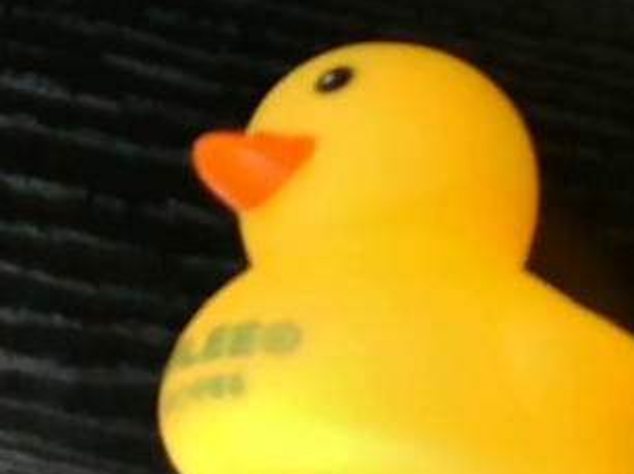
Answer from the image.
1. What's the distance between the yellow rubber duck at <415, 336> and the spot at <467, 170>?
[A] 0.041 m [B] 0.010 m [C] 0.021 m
C
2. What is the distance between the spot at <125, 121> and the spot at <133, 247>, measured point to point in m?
0.014 m
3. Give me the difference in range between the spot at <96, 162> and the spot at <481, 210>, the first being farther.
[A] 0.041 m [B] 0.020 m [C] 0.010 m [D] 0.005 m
B
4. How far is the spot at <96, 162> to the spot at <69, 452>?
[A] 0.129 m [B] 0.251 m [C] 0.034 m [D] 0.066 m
C
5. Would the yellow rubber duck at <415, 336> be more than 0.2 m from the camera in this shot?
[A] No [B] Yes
A
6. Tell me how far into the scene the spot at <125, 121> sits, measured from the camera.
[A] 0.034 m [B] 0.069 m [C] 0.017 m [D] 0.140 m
D
